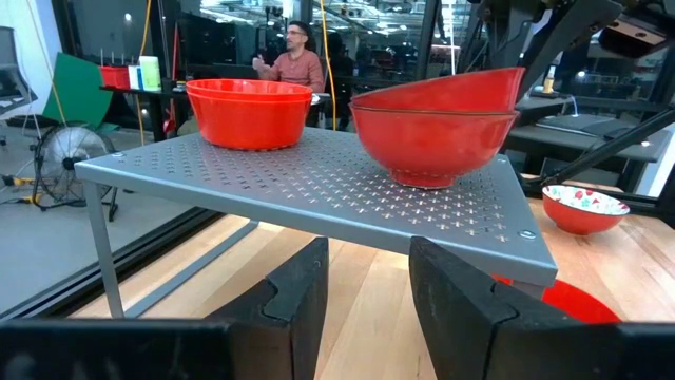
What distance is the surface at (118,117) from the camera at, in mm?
~3770 mm
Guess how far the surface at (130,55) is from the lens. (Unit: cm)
~357.5 cm
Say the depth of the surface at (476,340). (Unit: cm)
~6.5 cm
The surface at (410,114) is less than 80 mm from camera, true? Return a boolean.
false
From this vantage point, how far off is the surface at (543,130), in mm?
~1133 mm
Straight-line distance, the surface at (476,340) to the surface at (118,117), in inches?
~179.2 in
